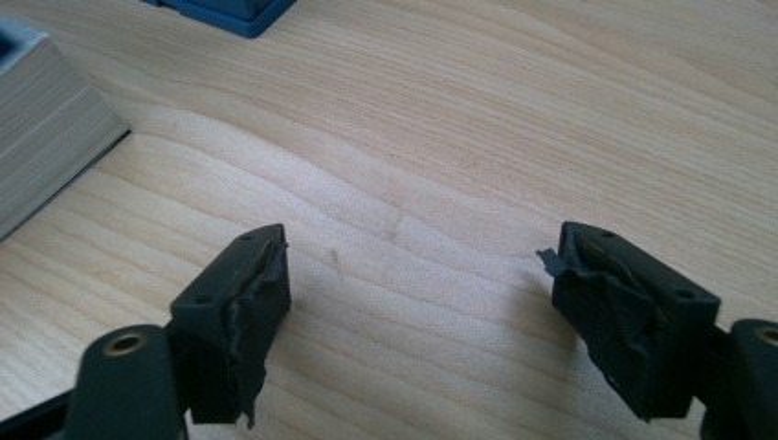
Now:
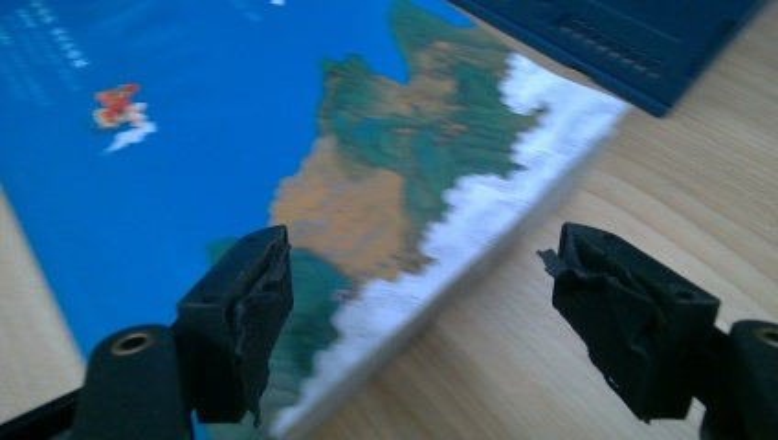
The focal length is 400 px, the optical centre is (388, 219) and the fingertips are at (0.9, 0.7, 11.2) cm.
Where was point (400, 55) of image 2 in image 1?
out of view
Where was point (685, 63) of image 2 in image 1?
out of view
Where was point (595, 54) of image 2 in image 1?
out of view
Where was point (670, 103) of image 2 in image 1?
[255, 19]
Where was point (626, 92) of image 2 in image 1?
[201, 14]
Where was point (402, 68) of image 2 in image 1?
out of view
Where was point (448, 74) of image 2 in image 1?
out of view
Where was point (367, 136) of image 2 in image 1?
out of view
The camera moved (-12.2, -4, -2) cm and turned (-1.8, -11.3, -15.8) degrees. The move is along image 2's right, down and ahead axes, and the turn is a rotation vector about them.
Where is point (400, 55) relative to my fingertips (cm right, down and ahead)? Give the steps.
In image 1: out of view, so can't triangulate
Depth ≈ 14.8 cm
Right of the camera = (x - centre x) · depth / focal length = (400 - 388) · 14.8 / 400 = 0.4 cm
Down from the camera = (y - centre y) · depth / focal length = (55 - 219) · 14.8 / 400 = -6.1 cm
Offset = (right, down, depth) - fingertips = (0.4, -6.1, 14.8) - (0.9, 0.7, 11.2) = (-0.5, -6.8, 3.6) cm
Between the fingers? no
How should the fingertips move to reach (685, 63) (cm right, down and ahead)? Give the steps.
In image 1: out of view, so can't triangulate
Depth ≈ 16.9 cm
Right of the camera ≈ 12.7 cm
Down from the camera ≈ -6.7 cm
Offset = (right, down, depth) - fingertips = (12.7, -6.7, 16.9) - (0.9, 0.7, 11.2) = (11.8, -7.4, 5.7) cm
Between the fingers? no
